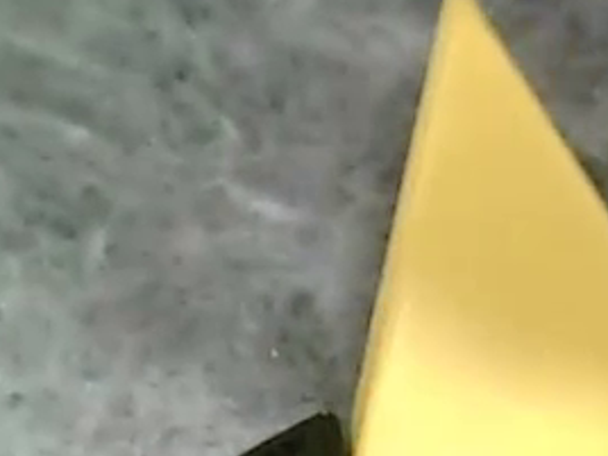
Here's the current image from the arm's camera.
The yellow triangle at pixel (520,404) — depth, in cm? Reply in plain English.
It's roughly 10.9 cm from the lens.
The surface at (377,180) — depth, in cm? Reply in plain English.
It's roughly 10.9 cm from the lens.
The surface at (336,275) — depth, in cm? Reply in plain English.
It's roughly 11.5 cm from the lens.
The surface at (556,175) — depth, in cm? Reply in plain English.
It's roughly 10.2 cm from the lens.
The surface at (502,454) — depth, in cm? Reply in plain English.
It's roughly 11.1 cm from the lens.
